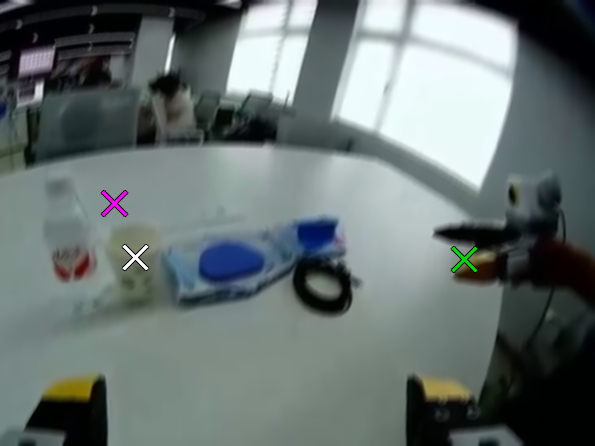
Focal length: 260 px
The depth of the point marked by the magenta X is 48.4 cm.
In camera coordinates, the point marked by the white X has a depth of 25.7 cm.
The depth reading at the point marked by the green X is 72.6 cm.
